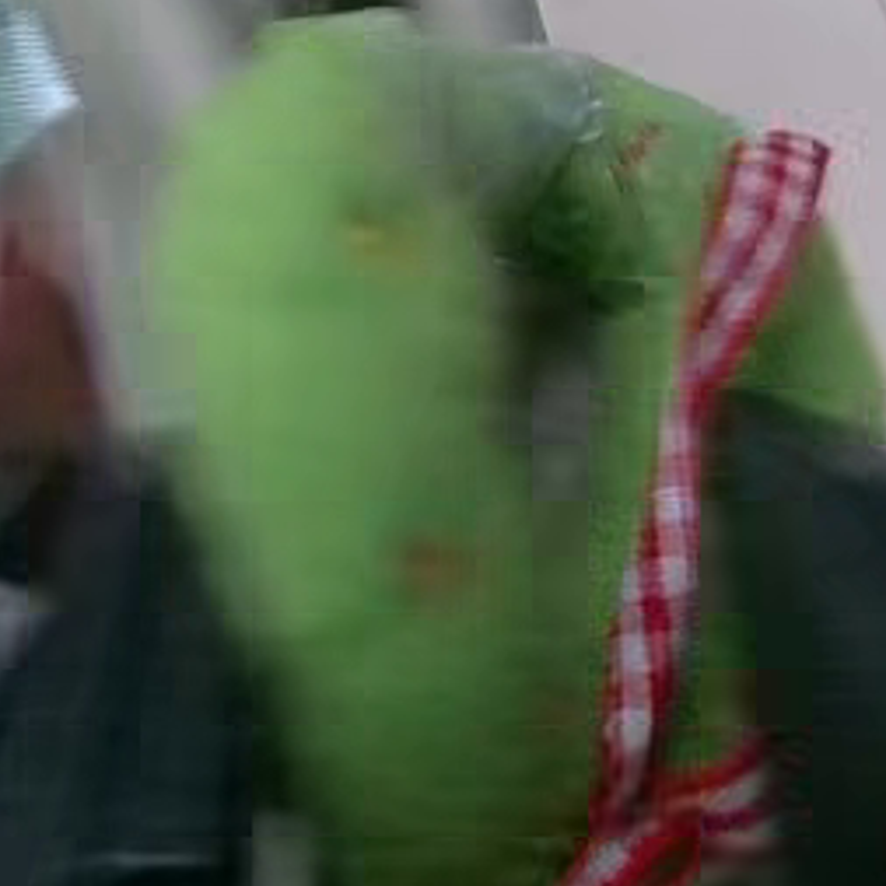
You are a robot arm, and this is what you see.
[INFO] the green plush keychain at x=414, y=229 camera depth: 8.0 centimeters.
